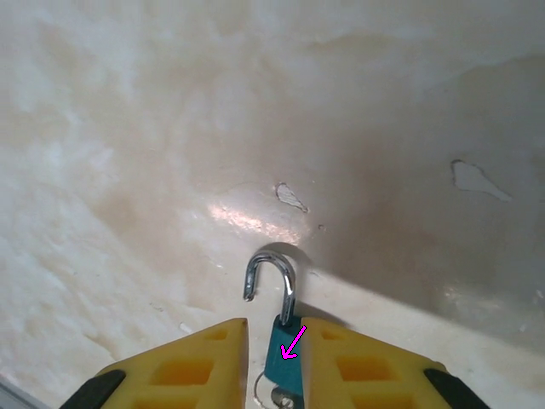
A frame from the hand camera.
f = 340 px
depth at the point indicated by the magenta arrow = 11.5 centimetres.
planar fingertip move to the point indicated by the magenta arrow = Right: 0.3 centimetres, then down: 2.4 centimetres.
